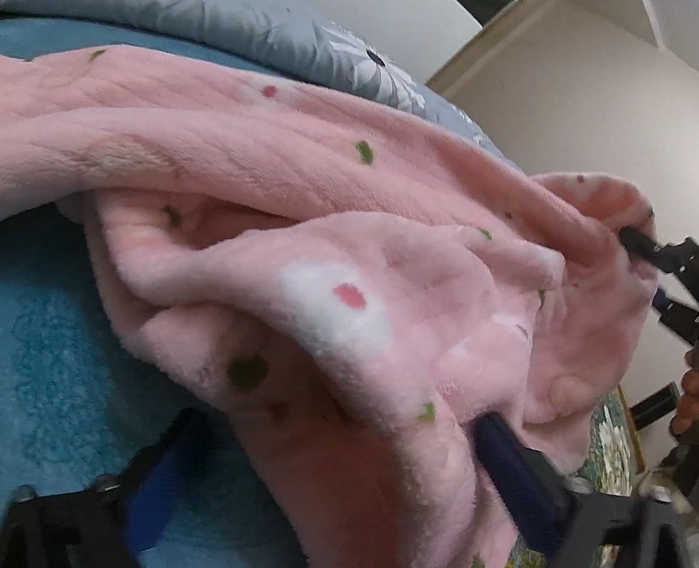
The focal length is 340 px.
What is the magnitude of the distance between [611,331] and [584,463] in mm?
224

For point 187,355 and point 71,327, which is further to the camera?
point 71,327

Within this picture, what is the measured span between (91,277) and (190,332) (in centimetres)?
7.8

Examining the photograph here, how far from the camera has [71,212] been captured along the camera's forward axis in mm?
102

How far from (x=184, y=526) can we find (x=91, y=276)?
10.7 centimetres

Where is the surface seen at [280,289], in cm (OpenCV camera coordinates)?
(-1.5, 0.1, 7.3)

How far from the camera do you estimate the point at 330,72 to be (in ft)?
1.324

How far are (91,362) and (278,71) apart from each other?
42.4cm

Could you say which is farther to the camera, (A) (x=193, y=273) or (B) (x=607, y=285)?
(B) (x=607, y=285)

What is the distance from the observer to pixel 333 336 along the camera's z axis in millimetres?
72

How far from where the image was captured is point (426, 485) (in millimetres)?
69

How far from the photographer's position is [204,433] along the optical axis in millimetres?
108

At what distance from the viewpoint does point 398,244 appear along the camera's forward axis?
0.105 meters

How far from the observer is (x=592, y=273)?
0.713 ft

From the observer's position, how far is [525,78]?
7.503 feet

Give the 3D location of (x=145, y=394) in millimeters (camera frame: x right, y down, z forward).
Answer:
(-76, 40, 105)

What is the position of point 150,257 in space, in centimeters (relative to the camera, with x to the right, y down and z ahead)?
(-6.0, -0.9, 9.0)

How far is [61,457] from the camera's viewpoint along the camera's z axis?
0.232ft

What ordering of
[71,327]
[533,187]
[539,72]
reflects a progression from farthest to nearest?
[539,72]
[533,187]
[71,327]

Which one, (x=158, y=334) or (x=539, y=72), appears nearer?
(x=158, y=334)

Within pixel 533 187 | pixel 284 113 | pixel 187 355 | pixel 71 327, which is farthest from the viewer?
pixel 533 187

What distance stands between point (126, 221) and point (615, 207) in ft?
1.049

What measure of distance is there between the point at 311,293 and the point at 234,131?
0.076m
